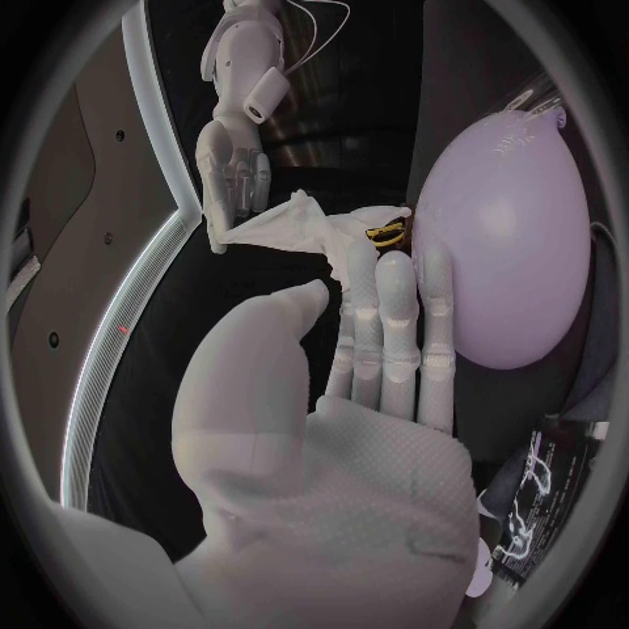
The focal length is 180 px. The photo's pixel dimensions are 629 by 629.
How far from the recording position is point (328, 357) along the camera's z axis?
0.65m

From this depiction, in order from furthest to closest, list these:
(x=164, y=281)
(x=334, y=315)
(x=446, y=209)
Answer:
(x=164, y=281) → (x=334, y=315) → (x=446, y=209)

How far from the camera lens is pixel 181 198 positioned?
1.08 meters

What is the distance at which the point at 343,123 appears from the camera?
82.1 centimetres

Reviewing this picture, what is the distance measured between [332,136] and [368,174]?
0.31m

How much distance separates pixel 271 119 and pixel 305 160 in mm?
325

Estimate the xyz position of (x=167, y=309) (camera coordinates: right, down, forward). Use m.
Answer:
(-0.962, -0.033, 0.906)

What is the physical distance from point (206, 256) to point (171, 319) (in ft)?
1.36

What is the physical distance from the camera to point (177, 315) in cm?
86.9

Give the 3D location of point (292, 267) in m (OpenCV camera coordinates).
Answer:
(-0.117, -0.196, 0.874)

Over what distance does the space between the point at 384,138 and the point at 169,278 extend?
1.64 m

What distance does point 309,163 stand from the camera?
1.05 meters

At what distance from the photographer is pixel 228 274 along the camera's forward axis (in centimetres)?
93.3

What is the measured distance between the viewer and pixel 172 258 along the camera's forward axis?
3.732 feet

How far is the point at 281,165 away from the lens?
1099 millimetres

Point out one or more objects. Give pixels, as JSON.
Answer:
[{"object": "balloon", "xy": [503, 236]}, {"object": "mask", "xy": [294, 227]}]

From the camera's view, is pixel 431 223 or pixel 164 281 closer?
pixel 431 223

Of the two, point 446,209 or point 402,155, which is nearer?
point 446,209
